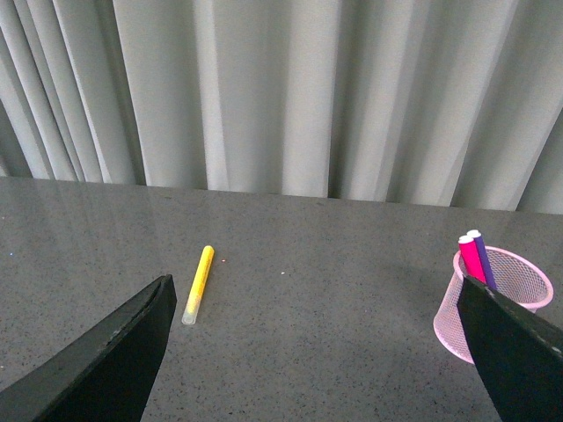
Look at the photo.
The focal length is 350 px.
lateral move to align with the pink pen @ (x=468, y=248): right: 176 millimetres
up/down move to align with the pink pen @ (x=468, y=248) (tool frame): down: 130 millimetres
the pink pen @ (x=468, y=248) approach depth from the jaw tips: 205 millimetres
